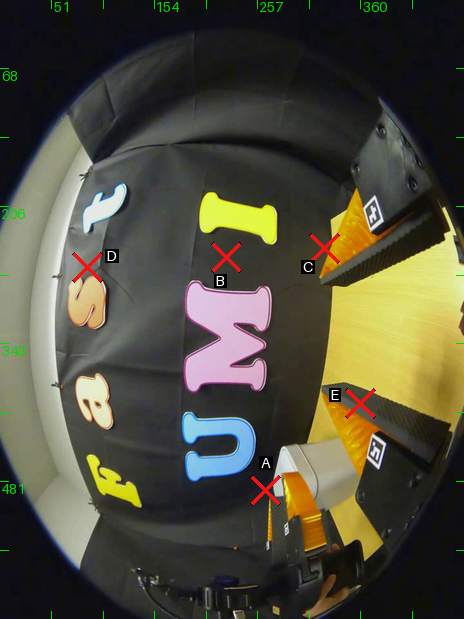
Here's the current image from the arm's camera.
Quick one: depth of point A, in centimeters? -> ~67.3 centimetres
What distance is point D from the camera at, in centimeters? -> ~58.5 centimetres
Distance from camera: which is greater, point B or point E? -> Point B
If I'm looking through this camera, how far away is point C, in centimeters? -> ~71.6 centimetres
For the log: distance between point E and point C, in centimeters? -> ~77.3 centimetres
